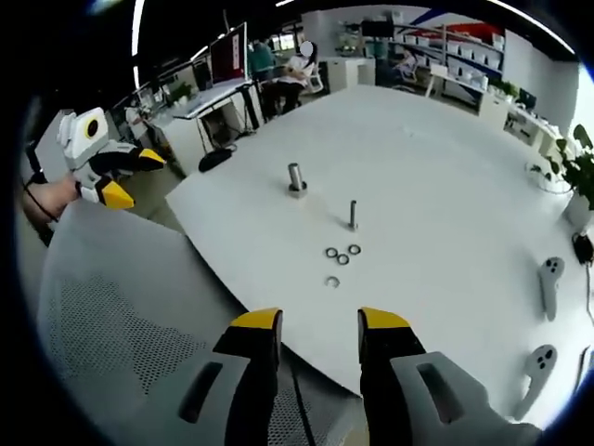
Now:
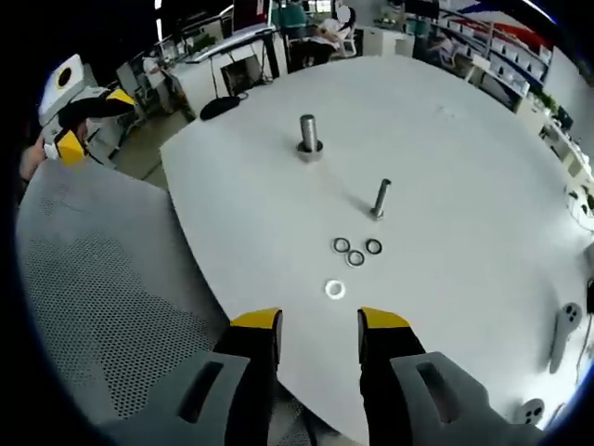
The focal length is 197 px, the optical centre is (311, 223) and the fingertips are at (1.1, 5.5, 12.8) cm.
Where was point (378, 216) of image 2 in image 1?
[354, 228]
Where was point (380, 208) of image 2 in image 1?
[355, 222]
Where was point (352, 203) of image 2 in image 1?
[335, 222]
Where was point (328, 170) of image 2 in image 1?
[313, 202]
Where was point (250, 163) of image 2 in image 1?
[252, 205]
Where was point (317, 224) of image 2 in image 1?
[312, 241]
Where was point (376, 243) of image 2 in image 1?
[356, 247]
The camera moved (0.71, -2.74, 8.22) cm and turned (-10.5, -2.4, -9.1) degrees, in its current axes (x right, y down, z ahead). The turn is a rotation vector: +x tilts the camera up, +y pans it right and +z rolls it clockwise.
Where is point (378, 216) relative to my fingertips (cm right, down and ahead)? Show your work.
Same point in image 1: (354, 228)
Lens distortion: small
Without the rotation = (354, 228) rotated by (10.5, 2.4, 9.1) degrees = (365, 199)
Disparity in y = 199 - 216 = -17 px
Pixels from centre = 199 - 223 = -24 px
Depth = (focal length * move down - pixels from centre * move ahead) / disparity = (197 * (-2.74) - (-24) * 8.22) / (-17) = (-539.78 - (-197.28)) / (-17) = -342.5 / (-17) = 20.1 cm
Right of the camera: about 7.1 cm
Down from the camera: about -0.8 cm
Offset = (right, down, depth) - fingertips = (7.1, -0.8, 20.1) - (1.1, 5.5, 12.8) = (6.0, -6.3, 7.3) cm
Between the fingers? no
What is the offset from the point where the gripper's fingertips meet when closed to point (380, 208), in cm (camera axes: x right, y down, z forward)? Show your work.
Same point in image 1: (355, 222)
Lens distortion: too large to triangulate
Estimated depth: about 19.8 cm
Right of the camera: about 7.3 cm
Down from the camera: about -1.5 cm
Offset = (right, down, depth) - fingertips = (7.3, -1.5, 19.8) - (1.1, 5.5, 12.8) = (6.2, -7.0, 7.0) cm
Between the fingers? no
